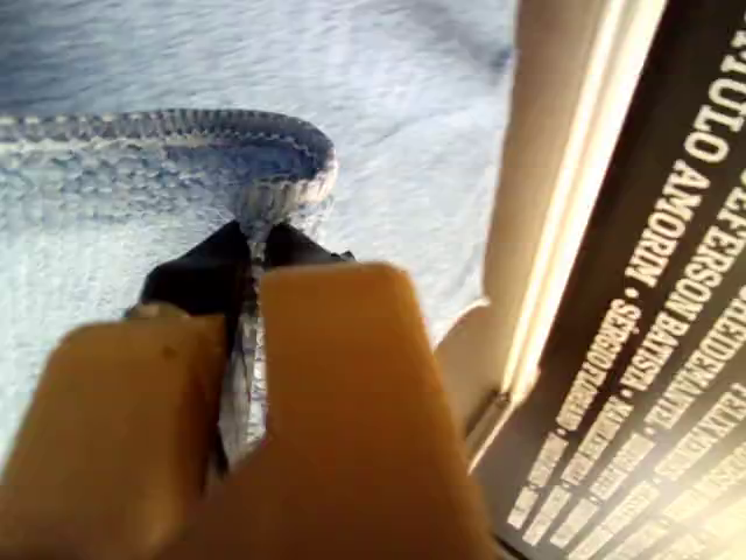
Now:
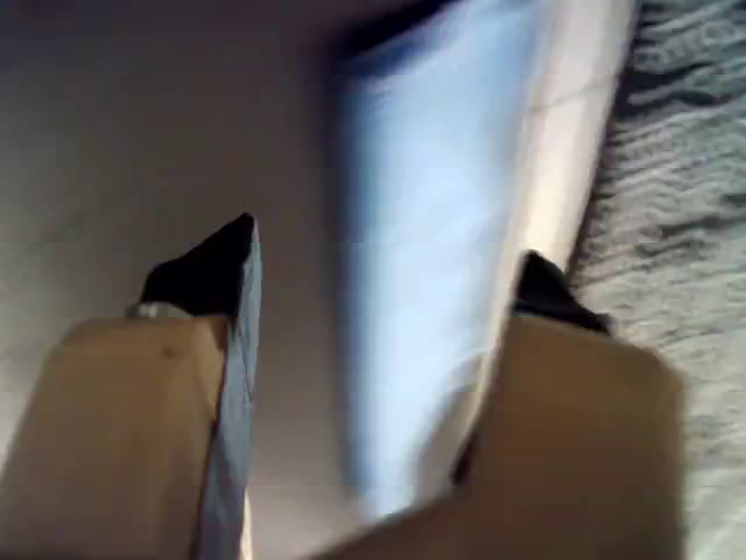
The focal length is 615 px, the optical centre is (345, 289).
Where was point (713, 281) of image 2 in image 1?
out of view
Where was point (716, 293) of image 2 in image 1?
out of view
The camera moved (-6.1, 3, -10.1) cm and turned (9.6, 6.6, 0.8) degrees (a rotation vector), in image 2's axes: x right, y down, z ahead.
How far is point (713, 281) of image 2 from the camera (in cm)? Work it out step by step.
In image 1: out of view, so can't triangulate
Depth ≈ 43.0 cm
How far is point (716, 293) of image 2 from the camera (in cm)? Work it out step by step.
In image 1: out of view, so can't triangulate
Depth ≈ 43.3 cm
